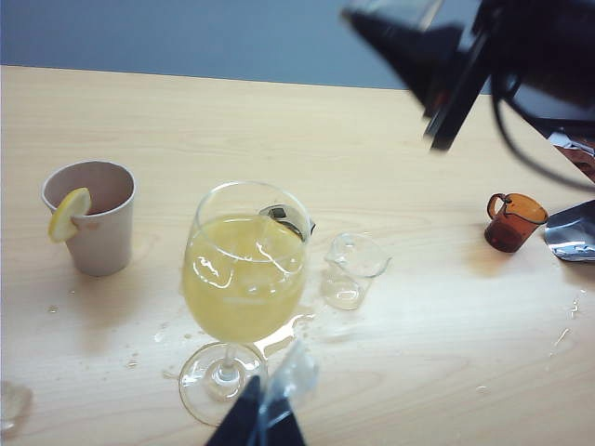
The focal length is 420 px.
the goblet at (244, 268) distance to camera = 24.1 cm
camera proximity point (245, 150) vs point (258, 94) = point (245, 150)
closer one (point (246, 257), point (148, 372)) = point (246, 257)
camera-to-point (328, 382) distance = 39.1 cm
